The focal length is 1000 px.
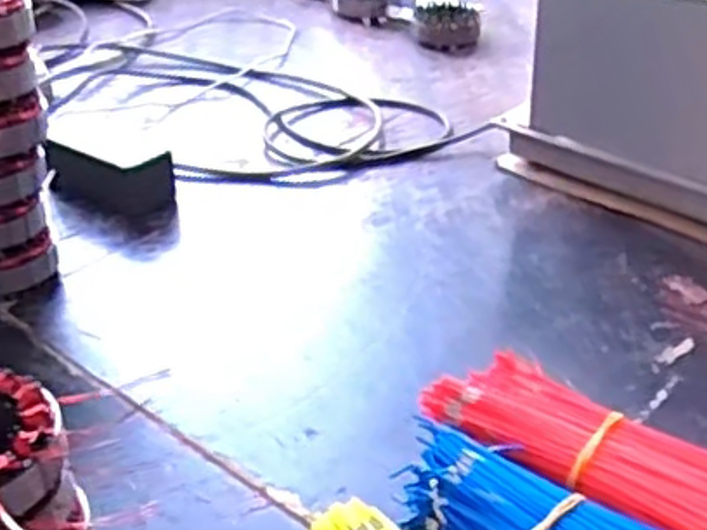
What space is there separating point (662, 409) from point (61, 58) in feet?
2.679

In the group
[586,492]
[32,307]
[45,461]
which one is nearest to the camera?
[45,461]

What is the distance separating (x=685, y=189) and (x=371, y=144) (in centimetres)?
32.1

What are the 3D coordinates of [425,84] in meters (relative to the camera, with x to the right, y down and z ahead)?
(0.083, -0.208, 1.139)

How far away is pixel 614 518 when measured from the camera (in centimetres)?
52.9

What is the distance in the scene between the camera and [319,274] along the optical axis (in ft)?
2.690

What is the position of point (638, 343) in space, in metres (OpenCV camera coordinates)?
(0.207, 0.057, 0.712)

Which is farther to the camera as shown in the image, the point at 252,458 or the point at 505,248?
the point at 505,248

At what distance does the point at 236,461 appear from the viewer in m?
0.626

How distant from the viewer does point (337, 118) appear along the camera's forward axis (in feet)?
3.471

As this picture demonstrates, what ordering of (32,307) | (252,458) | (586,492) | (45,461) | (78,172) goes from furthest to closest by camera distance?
(78,172) > (32,307) > (252,458) > (586,492) > (45,461)

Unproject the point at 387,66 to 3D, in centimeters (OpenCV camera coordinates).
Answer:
(4.1, -23.8, 119.3)

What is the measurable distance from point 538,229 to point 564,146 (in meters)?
0.096

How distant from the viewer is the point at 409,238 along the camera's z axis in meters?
0.855

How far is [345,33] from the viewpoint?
1.292m

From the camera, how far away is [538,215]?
879mm

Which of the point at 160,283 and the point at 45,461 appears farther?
the point at 160,283

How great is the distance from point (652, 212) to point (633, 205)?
0.019 meters

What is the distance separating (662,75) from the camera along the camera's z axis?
0.807m

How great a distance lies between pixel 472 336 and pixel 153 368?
0.229 metres

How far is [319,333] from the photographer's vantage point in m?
0.744

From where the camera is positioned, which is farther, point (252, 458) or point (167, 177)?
point (167, 177)

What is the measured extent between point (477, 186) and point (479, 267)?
5.79 inches
